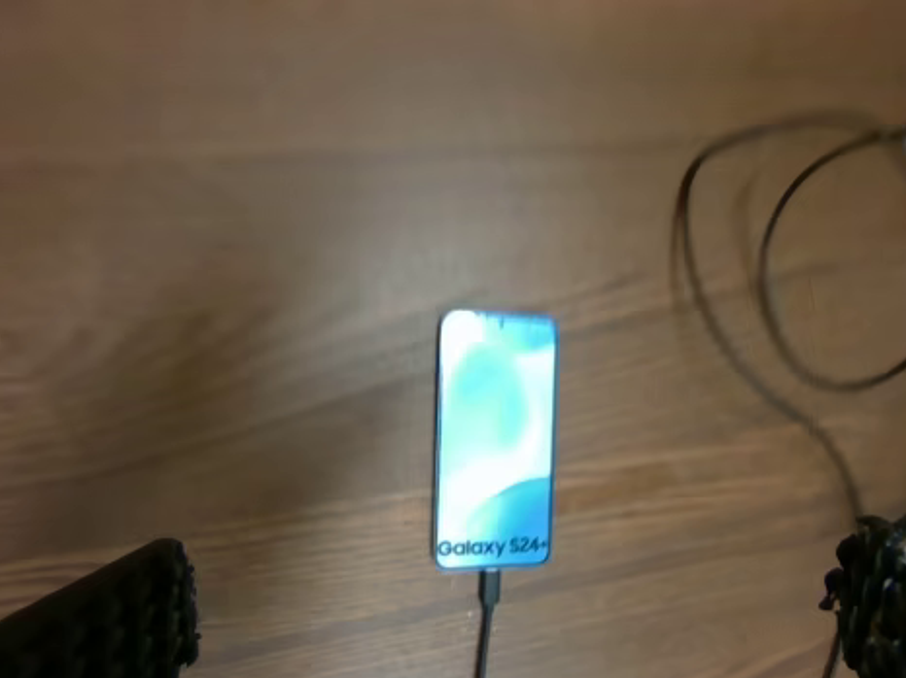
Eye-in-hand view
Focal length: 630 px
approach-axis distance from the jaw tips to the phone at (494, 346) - 28.6 centimetres
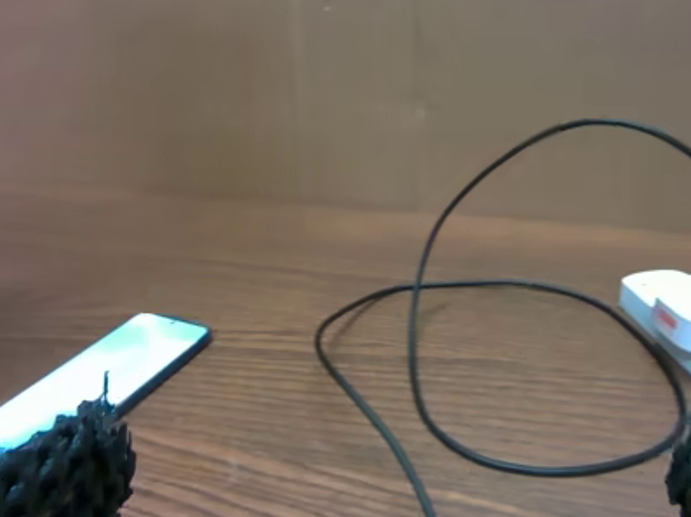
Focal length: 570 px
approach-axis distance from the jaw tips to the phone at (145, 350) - 26.7 centimetres
